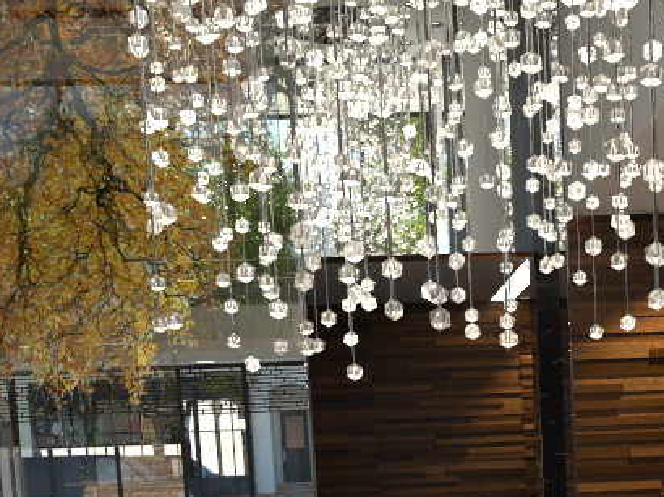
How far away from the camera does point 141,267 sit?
8.59m

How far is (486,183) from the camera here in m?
3.36

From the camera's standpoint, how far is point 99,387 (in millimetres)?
8495

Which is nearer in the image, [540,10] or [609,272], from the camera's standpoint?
[540,10]

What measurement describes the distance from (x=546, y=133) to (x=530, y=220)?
0.53m

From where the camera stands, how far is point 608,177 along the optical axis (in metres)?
7.05

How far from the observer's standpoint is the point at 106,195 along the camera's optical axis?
864 centimetres

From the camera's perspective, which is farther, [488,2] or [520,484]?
[520,484]

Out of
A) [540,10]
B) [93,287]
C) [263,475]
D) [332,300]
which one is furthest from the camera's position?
[332,300]

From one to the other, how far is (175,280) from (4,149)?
1167 mm

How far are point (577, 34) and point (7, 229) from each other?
11.1ft

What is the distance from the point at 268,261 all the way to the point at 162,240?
16.7 ft

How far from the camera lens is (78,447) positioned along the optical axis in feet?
30.7

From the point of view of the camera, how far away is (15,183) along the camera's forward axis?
28.4ft

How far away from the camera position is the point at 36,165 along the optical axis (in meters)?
8.67

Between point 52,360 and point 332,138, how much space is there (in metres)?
2.37

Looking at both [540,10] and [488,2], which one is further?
[540,10]

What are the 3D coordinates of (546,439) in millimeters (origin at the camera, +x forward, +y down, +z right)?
(9079, 1181, 1374)

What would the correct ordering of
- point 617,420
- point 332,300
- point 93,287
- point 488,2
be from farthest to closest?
point 332,300 → point 93,287 → point 617,420 → point 488,2

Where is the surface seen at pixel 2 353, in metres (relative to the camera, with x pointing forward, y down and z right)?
(8.53, 0.62, -1.90)

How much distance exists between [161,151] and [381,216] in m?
6.41

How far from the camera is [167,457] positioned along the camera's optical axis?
30.7ft

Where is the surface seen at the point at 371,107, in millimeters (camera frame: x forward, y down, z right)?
(9646, -860, 271)
